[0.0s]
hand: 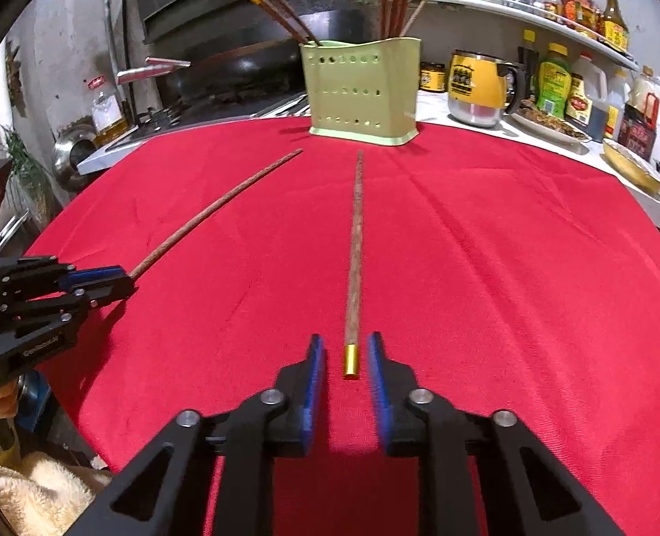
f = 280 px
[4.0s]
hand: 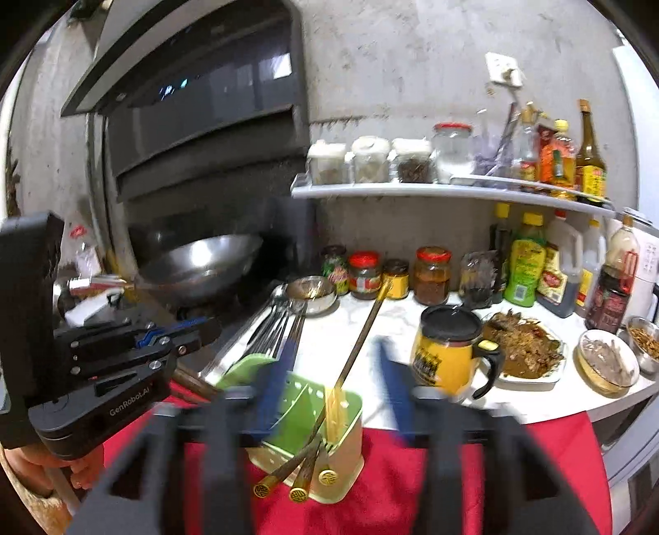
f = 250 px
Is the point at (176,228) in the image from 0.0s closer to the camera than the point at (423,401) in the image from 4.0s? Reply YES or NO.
NO
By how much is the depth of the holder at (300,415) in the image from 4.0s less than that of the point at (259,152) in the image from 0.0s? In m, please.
0.079 metres
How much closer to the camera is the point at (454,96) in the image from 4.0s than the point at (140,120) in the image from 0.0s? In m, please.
0.275 metres
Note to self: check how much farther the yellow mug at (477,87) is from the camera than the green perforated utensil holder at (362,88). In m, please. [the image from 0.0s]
0.051 metres
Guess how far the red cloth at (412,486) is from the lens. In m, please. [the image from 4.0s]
0.215 metres
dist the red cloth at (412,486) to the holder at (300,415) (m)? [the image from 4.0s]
0.163 metres
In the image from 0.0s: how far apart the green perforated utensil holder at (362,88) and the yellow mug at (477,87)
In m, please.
0.214 metres
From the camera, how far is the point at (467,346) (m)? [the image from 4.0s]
0.270 metres
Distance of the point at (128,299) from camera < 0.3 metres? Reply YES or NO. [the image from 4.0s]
NO
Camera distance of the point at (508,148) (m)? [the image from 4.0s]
0.385 metres
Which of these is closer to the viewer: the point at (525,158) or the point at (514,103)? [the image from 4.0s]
the point at (514,103)
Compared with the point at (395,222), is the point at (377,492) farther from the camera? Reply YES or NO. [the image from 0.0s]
NO
